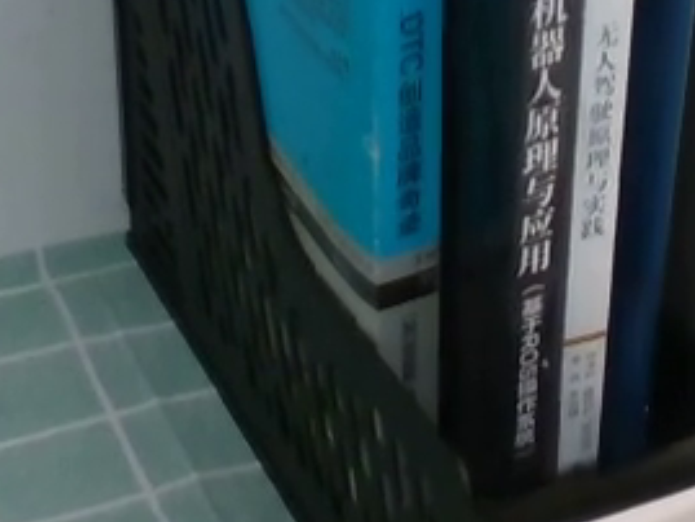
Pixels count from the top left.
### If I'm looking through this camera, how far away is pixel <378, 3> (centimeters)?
Around 35.5cm.

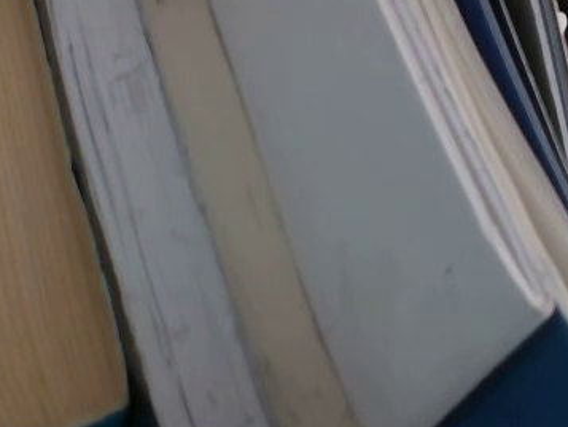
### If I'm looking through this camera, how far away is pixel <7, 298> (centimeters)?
Around 15.1cm.

